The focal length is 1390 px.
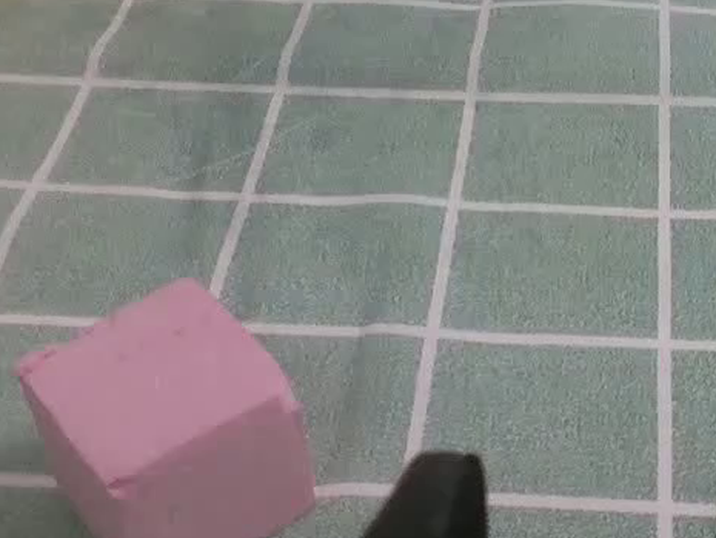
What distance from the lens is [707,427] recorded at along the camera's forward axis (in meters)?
0.253

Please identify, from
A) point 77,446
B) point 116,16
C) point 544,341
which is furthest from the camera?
point 116,16

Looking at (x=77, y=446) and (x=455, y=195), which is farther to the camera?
(x=455, y=195)

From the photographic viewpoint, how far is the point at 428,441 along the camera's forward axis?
257 millimetres

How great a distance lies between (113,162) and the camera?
1.039 ft

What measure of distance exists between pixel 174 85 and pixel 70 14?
4.1 centimetres

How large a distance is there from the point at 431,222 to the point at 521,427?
0.057m

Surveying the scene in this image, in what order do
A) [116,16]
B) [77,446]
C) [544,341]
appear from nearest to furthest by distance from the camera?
[77,446]
[544,341]
[116,16]

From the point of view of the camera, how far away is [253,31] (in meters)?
0.346

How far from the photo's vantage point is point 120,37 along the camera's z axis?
0.347 metres

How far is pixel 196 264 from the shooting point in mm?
293

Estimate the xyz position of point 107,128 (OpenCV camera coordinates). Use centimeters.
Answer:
(-5.7, -3.2, 32.4)

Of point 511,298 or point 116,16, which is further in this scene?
point 116,16

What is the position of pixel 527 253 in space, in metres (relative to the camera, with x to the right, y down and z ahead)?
(0.035, -0.003, 0.287)

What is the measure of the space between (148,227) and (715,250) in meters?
0.119

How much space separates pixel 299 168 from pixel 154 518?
0.371ft

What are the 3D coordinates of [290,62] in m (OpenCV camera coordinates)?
(-0.016, -0.050, 0.336)

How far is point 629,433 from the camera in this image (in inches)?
9.99

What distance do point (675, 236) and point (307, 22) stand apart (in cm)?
11.3

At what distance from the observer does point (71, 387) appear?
0.221 meters

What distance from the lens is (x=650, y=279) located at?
278mm

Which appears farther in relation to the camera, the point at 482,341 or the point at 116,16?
the point at 116,16

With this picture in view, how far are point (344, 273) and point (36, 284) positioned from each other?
6.2 centimetres
